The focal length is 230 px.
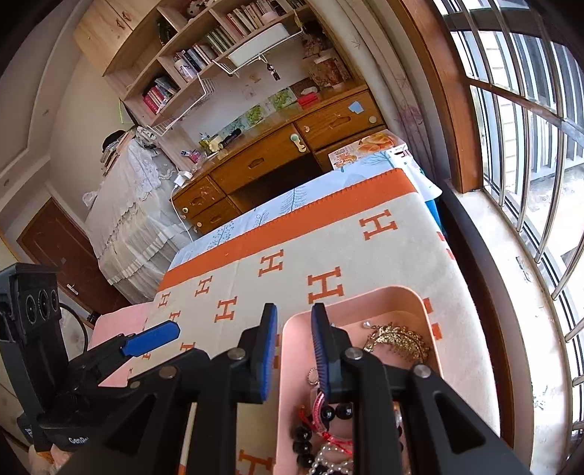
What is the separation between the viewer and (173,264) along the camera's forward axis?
61.8cm

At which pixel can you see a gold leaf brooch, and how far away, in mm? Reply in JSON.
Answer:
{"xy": [399, 342], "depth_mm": 171}

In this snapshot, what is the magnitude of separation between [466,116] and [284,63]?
105.3cm

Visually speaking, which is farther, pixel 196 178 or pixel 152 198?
pixel 152 198

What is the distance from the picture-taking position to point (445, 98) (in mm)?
447

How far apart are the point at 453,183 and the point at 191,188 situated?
1.23 m

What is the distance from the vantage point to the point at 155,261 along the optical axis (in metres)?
1.44

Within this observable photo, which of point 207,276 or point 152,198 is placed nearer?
point 207,276

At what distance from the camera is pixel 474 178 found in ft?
1.93

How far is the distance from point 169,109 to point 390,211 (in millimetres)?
1439

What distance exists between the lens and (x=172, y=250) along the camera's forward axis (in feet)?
4.37

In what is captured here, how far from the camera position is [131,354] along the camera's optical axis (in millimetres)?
143

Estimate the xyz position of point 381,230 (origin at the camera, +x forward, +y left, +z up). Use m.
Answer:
(0.280, -0.116, 0.010)

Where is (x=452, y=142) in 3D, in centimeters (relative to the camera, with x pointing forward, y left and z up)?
(54.6, -50.7, 31.2)

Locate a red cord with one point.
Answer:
[325,434]

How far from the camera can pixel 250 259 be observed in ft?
1.32

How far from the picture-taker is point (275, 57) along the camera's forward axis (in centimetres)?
103.5

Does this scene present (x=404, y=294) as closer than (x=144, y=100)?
Yes

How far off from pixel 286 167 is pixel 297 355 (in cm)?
96.9
